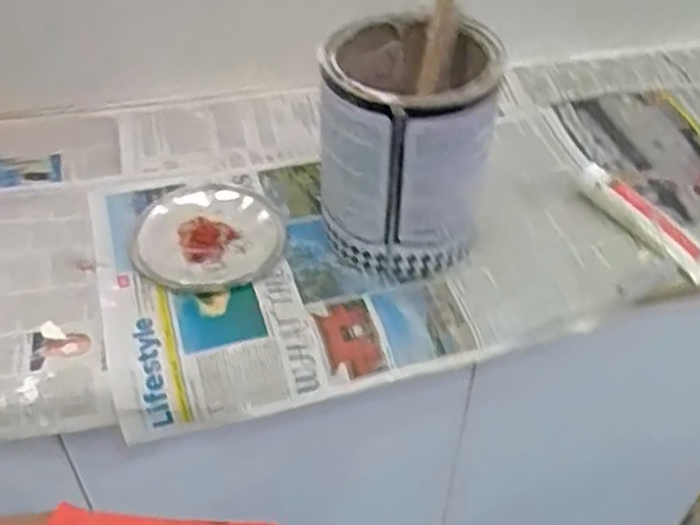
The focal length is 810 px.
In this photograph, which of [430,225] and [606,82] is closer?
[430,225]

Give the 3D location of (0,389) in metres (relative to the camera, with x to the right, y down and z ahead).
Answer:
(-0.304, 0.110, 0.700)

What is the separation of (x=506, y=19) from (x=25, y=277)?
0.768 m

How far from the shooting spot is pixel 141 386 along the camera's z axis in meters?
0.711

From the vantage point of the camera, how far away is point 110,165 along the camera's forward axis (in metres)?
0.924

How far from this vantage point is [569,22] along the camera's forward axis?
117.5 centimetres

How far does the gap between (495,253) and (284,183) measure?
247 mm

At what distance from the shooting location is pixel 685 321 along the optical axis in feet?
3.092

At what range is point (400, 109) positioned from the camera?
66.2 cm

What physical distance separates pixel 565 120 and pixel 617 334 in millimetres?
268

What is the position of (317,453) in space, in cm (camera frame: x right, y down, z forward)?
(-3.5, 20.4, 86.5)

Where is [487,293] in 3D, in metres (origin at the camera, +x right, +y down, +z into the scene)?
(0.137, 0.031, 0.805)

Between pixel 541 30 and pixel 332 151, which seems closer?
pixel 332 151

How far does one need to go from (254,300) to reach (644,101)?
58.0 centimetres

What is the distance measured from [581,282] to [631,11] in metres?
0.543

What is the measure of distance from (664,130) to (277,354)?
1.861 feet

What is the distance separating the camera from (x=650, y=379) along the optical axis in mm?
1005

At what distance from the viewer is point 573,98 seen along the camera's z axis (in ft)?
3.352

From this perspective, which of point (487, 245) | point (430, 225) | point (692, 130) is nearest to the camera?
point (430, 225)

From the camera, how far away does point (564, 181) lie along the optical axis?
90.3 centimetres

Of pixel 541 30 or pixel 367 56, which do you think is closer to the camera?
pixel 367 56

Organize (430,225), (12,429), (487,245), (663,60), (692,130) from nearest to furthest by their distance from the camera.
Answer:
(12,429)
(430,225)
(487,245)
(692,130)
(663,60)

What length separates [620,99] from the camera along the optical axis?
1.027 m
